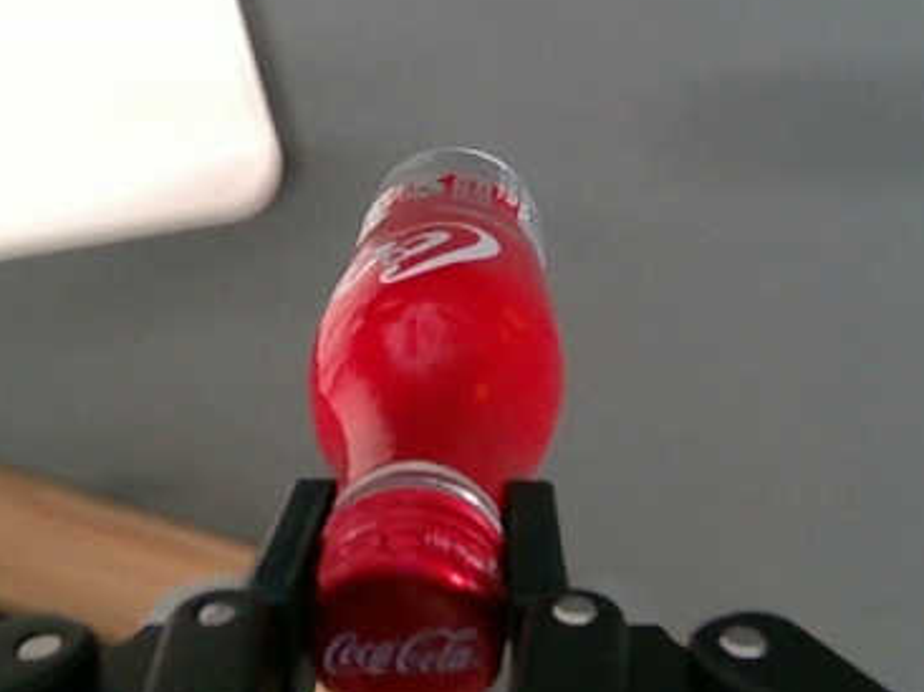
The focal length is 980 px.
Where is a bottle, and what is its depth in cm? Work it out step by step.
Pixel: (438, 359)
Edge pixels: (319, 435), (551, 435)
Size in the image = 551 - 319 = 232 px
Physical size ≈ 4.3 cm
Distance = focal length · physical size / size in the image = 980 · 4.3 / 232 = 18.2 cm
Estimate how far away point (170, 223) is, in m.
0.51
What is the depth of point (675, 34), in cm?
46.9
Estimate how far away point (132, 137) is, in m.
0.49
